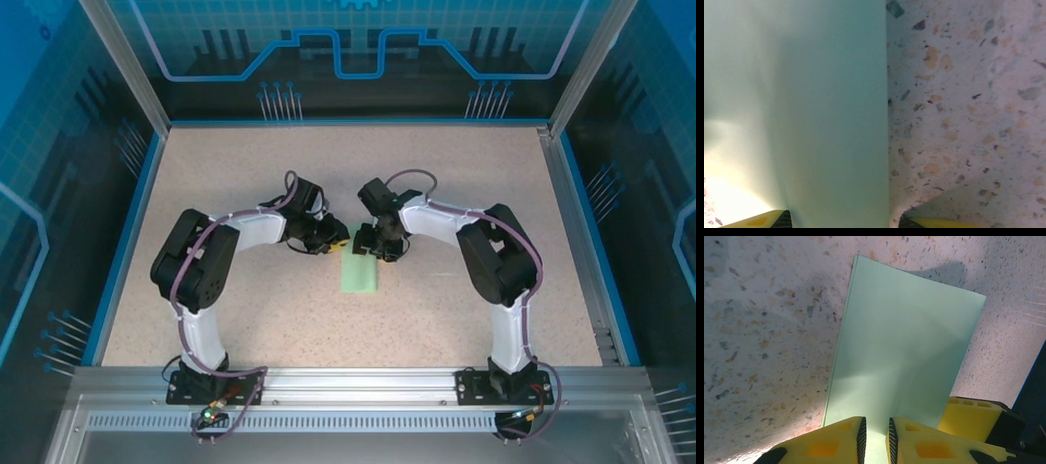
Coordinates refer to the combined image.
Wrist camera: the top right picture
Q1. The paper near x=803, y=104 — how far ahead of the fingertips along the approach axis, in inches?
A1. 0.3 inches

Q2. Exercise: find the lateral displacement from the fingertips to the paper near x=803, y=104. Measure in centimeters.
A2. Left: 1.6 centimeters

